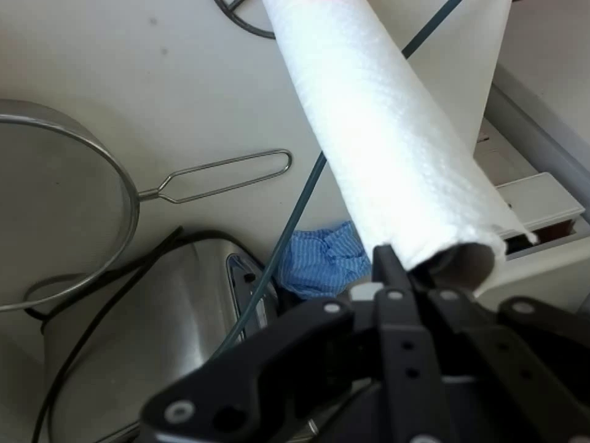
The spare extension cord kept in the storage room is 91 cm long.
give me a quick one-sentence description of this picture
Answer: A black robot gripper is at a white paper towel roll above a light surface with a mesh strainer, a shiny metal appliance, a blue cloth and some cables.
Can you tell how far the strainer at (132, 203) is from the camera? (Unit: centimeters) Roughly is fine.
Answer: 41 cm
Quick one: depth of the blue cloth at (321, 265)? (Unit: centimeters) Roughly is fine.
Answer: 57 cm
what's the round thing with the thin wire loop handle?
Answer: a mesh strainer
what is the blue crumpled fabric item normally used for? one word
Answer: Cleaning
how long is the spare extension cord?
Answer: 91 cm
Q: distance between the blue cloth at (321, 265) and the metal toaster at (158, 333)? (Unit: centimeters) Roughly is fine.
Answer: 21 cm
